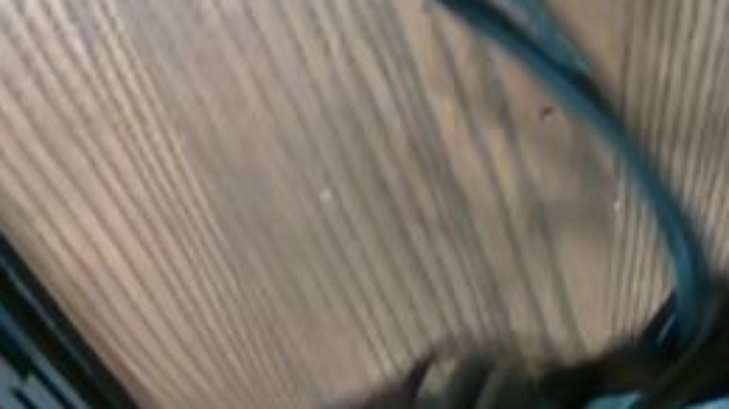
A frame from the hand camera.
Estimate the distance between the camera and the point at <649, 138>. about 22.0 cm
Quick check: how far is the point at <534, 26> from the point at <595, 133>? about 3.5 cm
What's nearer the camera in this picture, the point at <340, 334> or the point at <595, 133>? the point at <595, 133>
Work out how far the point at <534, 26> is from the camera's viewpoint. about 20.4 cm
